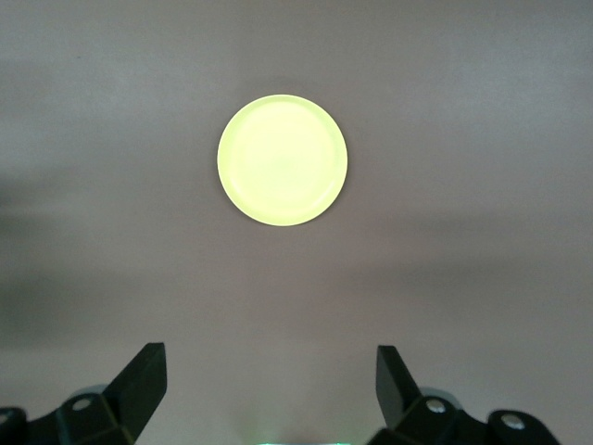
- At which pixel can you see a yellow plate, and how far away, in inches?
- column 282, row 160, 20.6 in
